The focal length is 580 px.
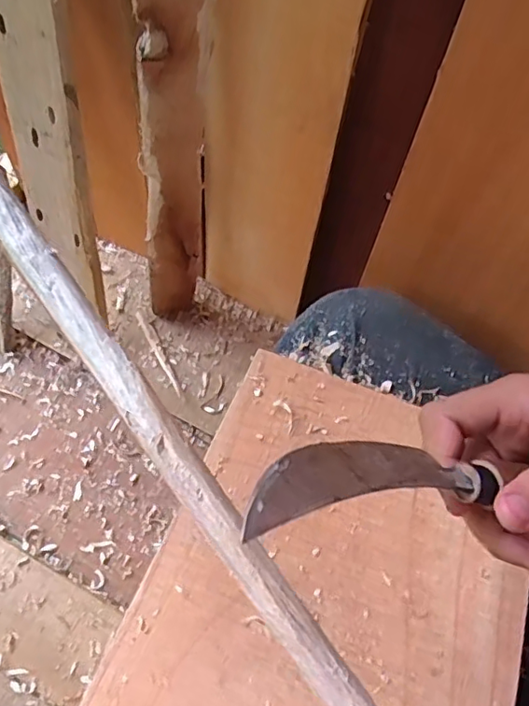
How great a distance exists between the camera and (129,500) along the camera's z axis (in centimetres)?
57.0

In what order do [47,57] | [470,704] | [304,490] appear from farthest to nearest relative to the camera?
[47,57] → [470,704] → [304,490]

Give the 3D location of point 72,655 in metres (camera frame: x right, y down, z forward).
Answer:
(-0.168, 0.262, 0.505)

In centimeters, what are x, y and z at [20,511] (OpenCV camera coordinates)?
(-23.7, 15.3, 55.8)

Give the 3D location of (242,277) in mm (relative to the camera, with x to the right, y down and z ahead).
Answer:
(-25, -82, 623)

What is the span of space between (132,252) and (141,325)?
0.10 metres

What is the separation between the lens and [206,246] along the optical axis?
0.61 m

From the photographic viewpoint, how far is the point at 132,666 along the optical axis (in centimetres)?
30.5

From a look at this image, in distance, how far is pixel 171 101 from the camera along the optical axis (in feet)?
1.36

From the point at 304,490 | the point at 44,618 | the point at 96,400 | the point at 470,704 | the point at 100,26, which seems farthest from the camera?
the point at 96,400

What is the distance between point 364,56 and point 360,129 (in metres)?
0.06

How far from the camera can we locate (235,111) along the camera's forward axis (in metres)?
0.44

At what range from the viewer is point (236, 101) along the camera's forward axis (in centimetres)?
43.6

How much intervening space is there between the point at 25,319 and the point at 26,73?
30.6cm

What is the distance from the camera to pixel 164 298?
0.64 meters

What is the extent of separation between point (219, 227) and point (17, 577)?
14.92 inches

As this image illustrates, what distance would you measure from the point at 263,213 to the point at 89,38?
0.649 feet

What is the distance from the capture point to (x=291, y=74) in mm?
394

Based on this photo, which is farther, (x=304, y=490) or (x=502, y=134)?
(x=502, y=134)

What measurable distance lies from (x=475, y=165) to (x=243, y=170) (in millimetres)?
189

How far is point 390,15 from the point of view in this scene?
36.5cm

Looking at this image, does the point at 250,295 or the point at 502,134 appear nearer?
the point at 502,134

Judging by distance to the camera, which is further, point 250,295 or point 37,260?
point 250,295
